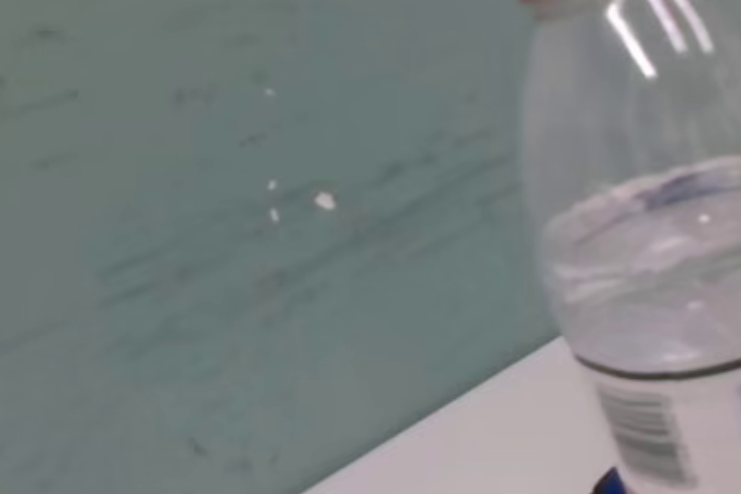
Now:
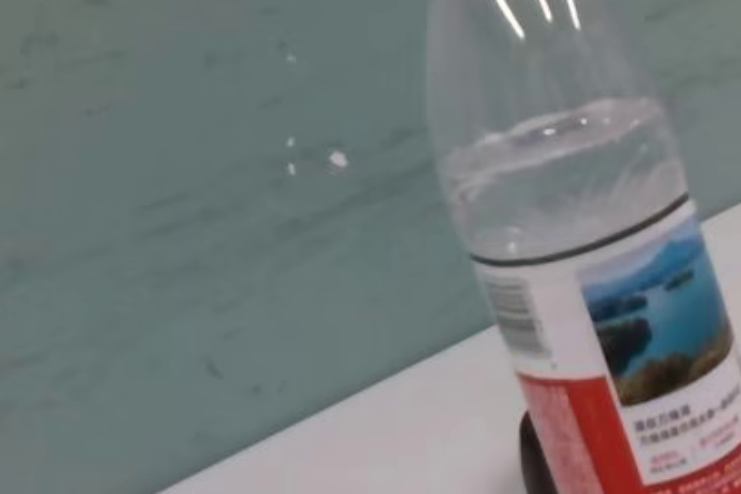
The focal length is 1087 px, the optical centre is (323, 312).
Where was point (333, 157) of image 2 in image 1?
[319, 198]
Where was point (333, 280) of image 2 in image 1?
[325, 336]
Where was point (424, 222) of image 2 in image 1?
[421, 265]
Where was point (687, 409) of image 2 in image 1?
out of view
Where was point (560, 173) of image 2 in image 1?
[718, 268]
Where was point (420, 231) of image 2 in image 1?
[417, 276]
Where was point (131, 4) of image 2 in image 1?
[88, 37]
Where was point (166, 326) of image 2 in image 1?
[142, 401]
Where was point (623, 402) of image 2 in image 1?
out of view
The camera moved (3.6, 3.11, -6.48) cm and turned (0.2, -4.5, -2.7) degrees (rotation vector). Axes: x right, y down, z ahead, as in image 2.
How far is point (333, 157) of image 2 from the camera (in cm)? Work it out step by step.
In image 1: (319, 198)
Lens distortion: small
Corrected for the turn = (319, 198) rotated by (-0.2, 4.5, 2.7) degrees = (410, 203)
Disparity in x = 410 - 333 = 77 px
Pixels from centre = 410 - 323 = 87 px
Depth = (focal length * move right - pixels from centre * move ahead) / disparity = (1087 * 3.6 - 87 * (-6.48)) / 77 = (3913.2 - (-563.76)) / 77 = 4476.96 / 77 = 58.1 cm
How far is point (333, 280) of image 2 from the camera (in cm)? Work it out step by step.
In image 1: (325, 336)
Lens distortion: small
Corrected for the turn = (325, 336) rotated by (-0.2, 4.5, 2.7) degrees = (409, 342)
Disparity in x = 409 - 333 = 76 px
Pixels from centre = 409 - 323 = 86 px
Depth = (focal length * move right - pixels from centre * move ahead) / disparity = (1087 * 3.6 - 86 * (-6.48)) / 76 = (3913.2 - (-557.28)) / 76 = 4470.48 / 76 = 58.8 cm
